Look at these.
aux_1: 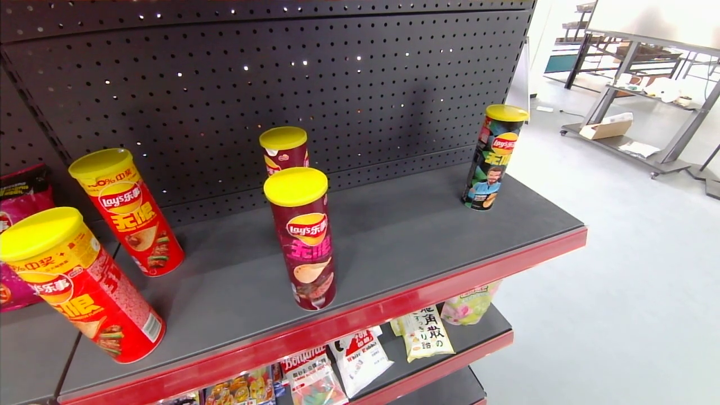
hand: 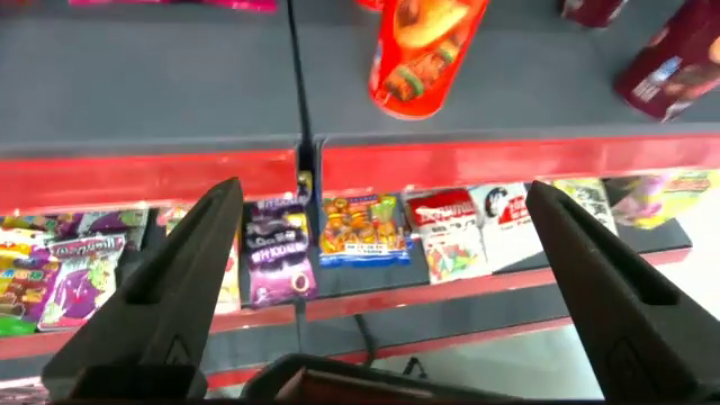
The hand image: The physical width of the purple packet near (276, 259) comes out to 4.0 inches.
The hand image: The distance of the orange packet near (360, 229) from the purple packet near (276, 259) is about 6.2 inches.
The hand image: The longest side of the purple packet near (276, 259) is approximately 5.9 inches.
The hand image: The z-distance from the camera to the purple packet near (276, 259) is 24.9 inches.
